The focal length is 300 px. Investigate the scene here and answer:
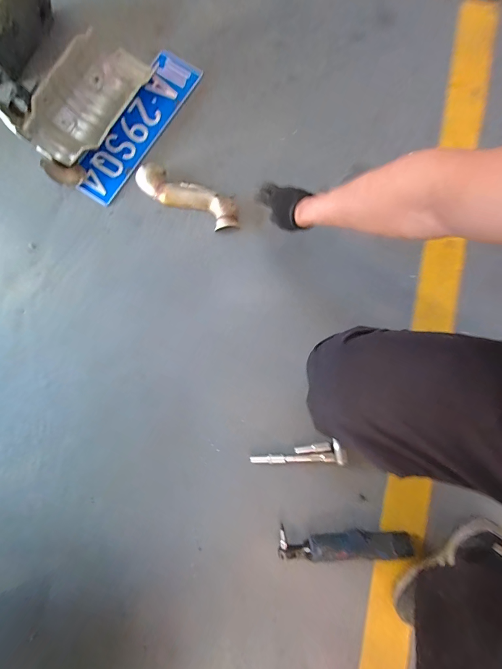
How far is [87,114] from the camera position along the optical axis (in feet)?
2.51

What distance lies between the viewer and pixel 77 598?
2.136 feet

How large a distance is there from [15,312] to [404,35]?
4.038 feet

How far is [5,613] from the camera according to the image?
0.65 metres

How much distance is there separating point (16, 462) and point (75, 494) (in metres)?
0.17

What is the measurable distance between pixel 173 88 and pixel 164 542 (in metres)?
1.11

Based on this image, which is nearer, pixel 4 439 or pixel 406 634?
pixel 406 634

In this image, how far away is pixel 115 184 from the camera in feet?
2.50

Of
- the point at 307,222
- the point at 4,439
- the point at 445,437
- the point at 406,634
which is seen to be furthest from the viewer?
the point at 4,439

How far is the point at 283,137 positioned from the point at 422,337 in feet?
2.22

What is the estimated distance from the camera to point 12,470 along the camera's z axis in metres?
0.71

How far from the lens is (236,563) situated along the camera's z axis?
66.7cm

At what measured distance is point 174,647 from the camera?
0.65m

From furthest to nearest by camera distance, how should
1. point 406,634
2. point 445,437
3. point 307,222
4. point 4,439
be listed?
point 4,439 → point 406,634 → point 307,222 → point 445,437

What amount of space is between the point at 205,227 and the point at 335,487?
691 mm

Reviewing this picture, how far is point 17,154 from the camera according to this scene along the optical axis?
74.2cm

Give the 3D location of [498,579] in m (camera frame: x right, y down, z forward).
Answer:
(0.445, 0.440, 0.536)

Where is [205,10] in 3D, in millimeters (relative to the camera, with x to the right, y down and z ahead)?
(-118, -835, 768)

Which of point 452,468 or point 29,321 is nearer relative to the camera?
point 452,468

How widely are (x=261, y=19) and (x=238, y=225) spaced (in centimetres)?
53.9

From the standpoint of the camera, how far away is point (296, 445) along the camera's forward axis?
679mm

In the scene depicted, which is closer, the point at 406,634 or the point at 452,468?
the point at 452,468

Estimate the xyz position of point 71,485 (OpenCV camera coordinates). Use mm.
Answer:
(-415, 348, 689)
